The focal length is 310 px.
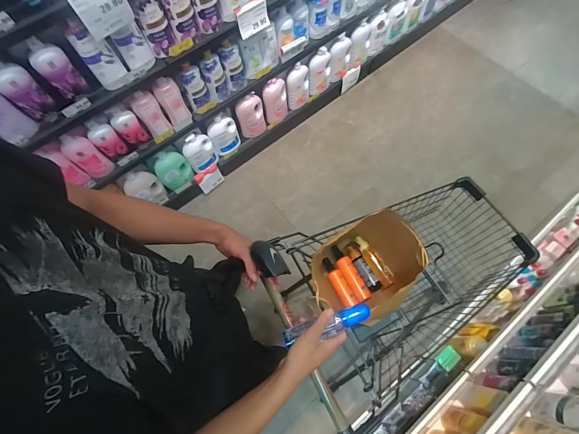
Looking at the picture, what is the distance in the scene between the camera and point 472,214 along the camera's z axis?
103.9 cm

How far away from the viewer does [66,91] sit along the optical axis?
1.04 metres

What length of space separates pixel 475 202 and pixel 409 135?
1.08 m

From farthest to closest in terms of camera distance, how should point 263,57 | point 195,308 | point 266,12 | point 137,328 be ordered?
point 263,57 → point 266,12 → point 195,308 → point 137,328

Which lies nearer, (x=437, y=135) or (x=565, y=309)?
(x=565, y=309)

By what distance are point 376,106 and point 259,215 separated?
43.17 inches

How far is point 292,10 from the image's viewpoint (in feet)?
4.69

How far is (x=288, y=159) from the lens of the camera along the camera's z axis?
193.5 centimetres

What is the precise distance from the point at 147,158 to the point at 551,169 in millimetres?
2271

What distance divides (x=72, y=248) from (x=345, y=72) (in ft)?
6.56

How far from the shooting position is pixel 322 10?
1547 mm

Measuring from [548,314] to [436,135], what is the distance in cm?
130.5

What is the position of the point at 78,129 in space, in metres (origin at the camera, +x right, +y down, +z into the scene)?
(-0.845, -0.349, 1.228)

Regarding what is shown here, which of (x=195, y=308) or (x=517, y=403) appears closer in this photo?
(x=195, y=308)

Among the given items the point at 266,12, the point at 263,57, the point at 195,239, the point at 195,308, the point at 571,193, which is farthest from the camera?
the point at 571,193

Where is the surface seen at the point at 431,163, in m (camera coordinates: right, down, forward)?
(0.873, -0.331, 1.879)

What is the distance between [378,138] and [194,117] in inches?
44.06

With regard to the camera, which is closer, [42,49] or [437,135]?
[42,49]

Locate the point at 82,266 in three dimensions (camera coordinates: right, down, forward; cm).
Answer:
(-20.6, 4.9, 30.4)

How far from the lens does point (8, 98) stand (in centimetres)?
97.1

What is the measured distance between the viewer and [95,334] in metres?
0.28

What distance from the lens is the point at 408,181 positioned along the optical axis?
1.84m

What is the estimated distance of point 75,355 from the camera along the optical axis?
9.93 inches
